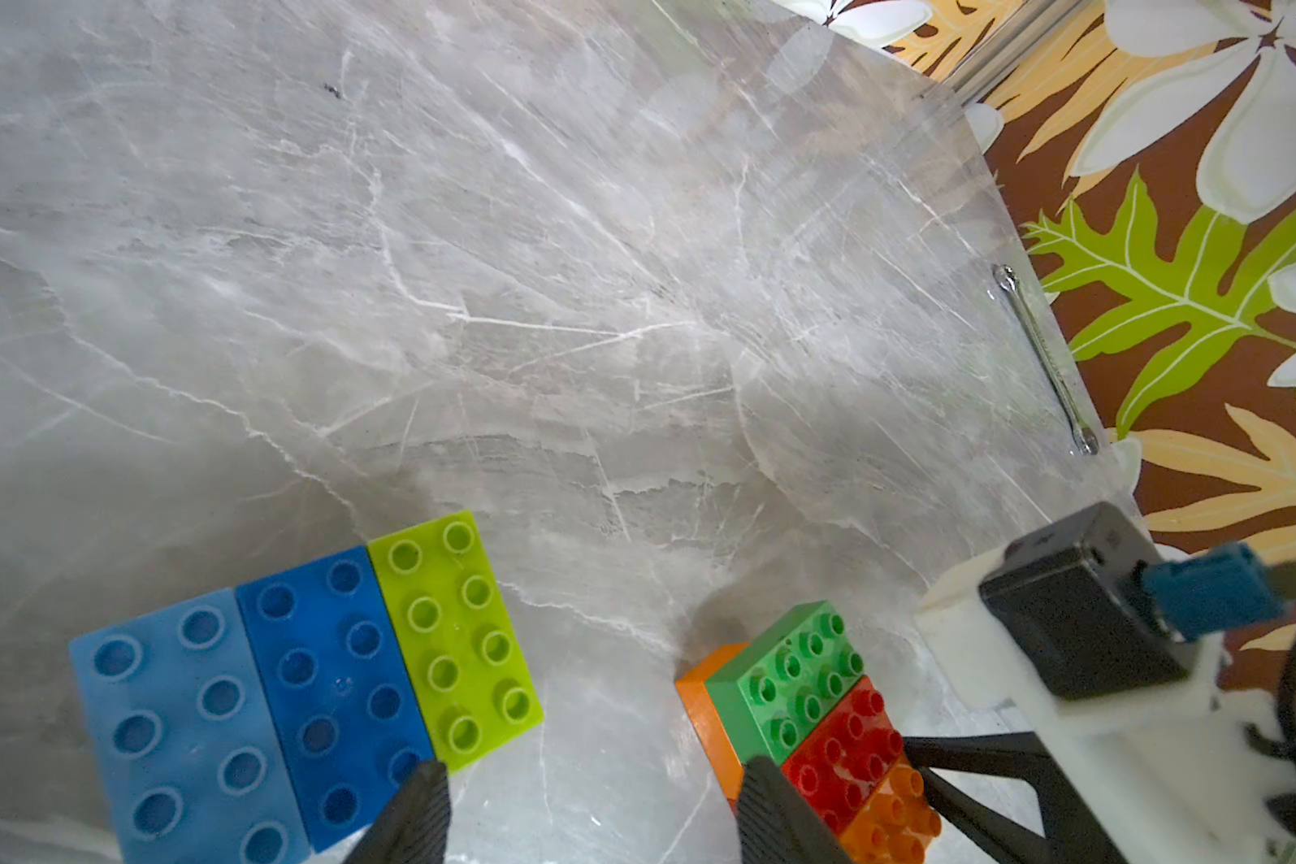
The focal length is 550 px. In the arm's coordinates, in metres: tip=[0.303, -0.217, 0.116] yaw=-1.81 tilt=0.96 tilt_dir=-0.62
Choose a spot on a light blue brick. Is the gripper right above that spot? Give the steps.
Light blue brick: pixel (189, 760)
Spot straight below the gripper: (481, 767)
Gap right in the image ~ -0.067 m
Gap up in the image ~ 0.003 m
Image right, in the arm's axes = (cos(yaw), sin(yaw)) = (cos(-1.81), sin(-1.81)) = (-0.237, -0.972)
Image up, in the arm's axes = (-sin(yaw), cos(yaw)) = (0.972, -0.237)
Move = gap right * image right + gap up * image up = -0.067 * (-0.237, -0.972) + 0.003 * (0.972, -0.237) = (0.019, 0.064) m
New position = tip + move = (0.303, -0.217) + (0.019, 0.064) = (0.322, -0.153) m
Distance to move = sqrt(0.019**2 + 0.064**2) = 0.067 m
Lined up (within 0.02 m)? 0.067 >= 0.02, so no
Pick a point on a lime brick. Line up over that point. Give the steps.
Lime brick: pixel (459, 638)
Spot straight below the gripper: (481, 767)
Gap right in the image ~ -0.010 m
Gap up in the image ~ 0.032 m
Image right, in the arm's axes = (cos(yaw), sin(yaw)) = (cos(-1.81), sin(-1.81)) = (-0.237, -0.972)
Image up, in the arm's axes = (-sin(yaw), cos(yaw)) = (0.972, -0.237)
Move = gap right * image right + gap up * image up = -0.010 * (-0.237, -0.972) + 0.032 * (0.972, -0.237) = (0.033, 0.002) m
New position = tip + move = (0.303, -0.217) + (0.033, 0.002) = (0.336, -0.215) m
Distance to move = sqrt(0.033**2 + 0.002**2) = 0.033 m
Lined up before moving (within 0.02 m)? 0.033 >= 0.02, so no
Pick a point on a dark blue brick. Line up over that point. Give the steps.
Dark blue brick: pixel (337, 692)
Spot straight below the gripper: (481, 767)
Gap right in the image ~ -0.039 m
Gap up in the image ~ 0.017 m
Image right, in the arm's axes = (cos(yaw), sin(yaw)) = (cos(-1.81), sin(-1.81)) = (-0.237, -0.972)
Image up, in the arm's axes = (-sin(yaw), cos(yaw)) = (0.972, -0.237)
Move = gap right * image right + gap up * image up = -0.039 * (-0.237, -0.972) + 0.017 * (0.972, -0.237) = (0.026, 0.034) m
New position = tip + move = (0.303, -0.217) + (0.026, 0.034) = (0.329, -0.183) m
Distance to move = sqrt(0.026**2 + 0.034**2) = 0.043 m
Lined up before moving (within 0.02 m)? 0.043 >= 0.02, so no
